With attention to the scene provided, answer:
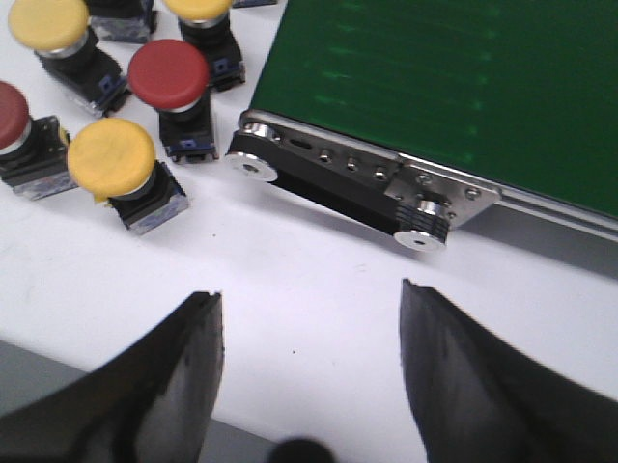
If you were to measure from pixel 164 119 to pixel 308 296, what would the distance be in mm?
129

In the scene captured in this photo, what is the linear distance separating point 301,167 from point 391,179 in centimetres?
4.8

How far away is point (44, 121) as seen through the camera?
0.852 feet

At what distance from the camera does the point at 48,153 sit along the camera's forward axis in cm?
25.4

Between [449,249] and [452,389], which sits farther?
[449,249]

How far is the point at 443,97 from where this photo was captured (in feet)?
0.788

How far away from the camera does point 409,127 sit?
0.234 metres

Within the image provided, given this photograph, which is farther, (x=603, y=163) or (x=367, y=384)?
(x=367, y=384)

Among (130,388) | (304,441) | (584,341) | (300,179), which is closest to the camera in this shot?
(130,388)

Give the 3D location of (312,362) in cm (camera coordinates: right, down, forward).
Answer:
(0.1, 8.5, 26.5)

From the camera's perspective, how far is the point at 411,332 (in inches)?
4.65

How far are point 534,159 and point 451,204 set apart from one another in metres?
0.045

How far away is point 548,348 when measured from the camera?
275 millimetres

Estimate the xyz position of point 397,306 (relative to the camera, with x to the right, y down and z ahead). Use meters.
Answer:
(0.051, 0.056, 0.277)

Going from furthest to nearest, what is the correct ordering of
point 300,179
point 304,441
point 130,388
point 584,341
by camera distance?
point 584,341 > point 304,441 > point 300,179 > point 130,388

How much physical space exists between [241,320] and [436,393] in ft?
0.610

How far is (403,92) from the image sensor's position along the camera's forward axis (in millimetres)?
240

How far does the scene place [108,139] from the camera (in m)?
0.219

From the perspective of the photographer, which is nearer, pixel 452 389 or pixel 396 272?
pixel 452 389

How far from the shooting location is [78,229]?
28.1cm

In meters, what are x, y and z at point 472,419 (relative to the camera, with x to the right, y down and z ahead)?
(0.028, 0.035, 0.081)

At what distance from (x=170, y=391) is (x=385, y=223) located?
7.29 inches
